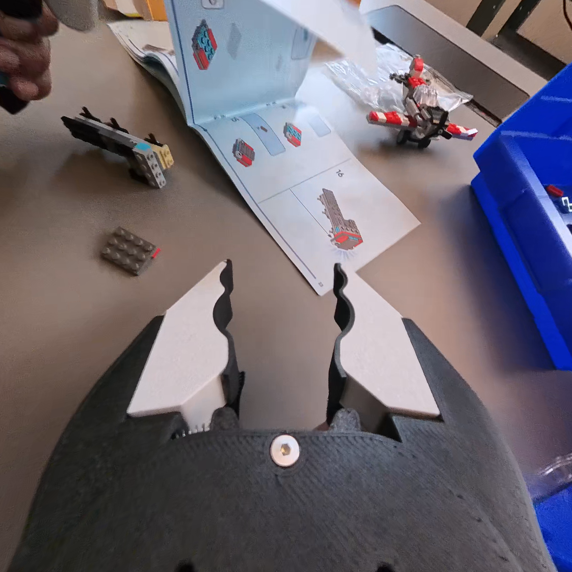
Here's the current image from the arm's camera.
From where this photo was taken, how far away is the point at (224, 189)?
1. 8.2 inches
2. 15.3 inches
1. 8.2 inches
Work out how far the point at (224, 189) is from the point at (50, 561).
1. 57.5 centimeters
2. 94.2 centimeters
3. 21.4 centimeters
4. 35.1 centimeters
3. 21.4 centimeters
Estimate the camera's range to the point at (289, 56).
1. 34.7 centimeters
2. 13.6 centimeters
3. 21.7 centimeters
3. 21.7 centimeters
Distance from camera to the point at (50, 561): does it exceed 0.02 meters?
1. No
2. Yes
2. Yes
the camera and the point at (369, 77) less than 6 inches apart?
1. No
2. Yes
1. No
